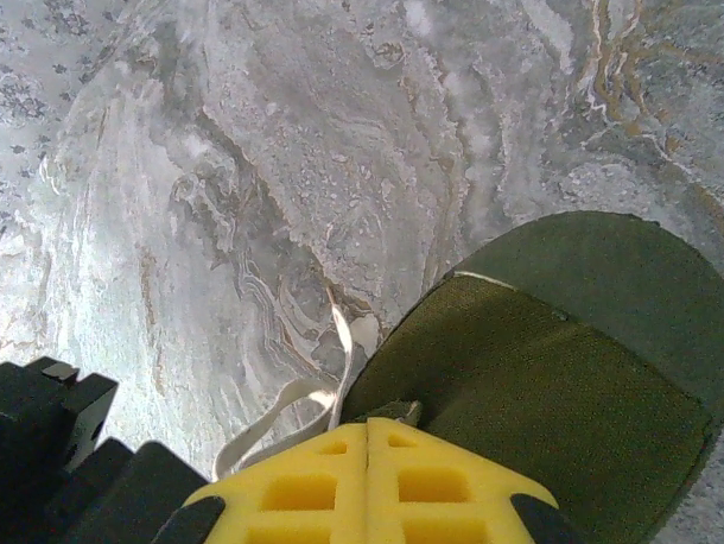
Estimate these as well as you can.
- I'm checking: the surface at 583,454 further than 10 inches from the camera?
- no
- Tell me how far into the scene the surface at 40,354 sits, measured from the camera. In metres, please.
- 0.427 metres
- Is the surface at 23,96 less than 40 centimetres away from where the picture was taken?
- no
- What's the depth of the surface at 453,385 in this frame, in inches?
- 6.3 inches
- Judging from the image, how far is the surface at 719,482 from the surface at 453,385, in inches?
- 3.3 inches
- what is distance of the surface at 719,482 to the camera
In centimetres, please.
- 14.0 centimetres
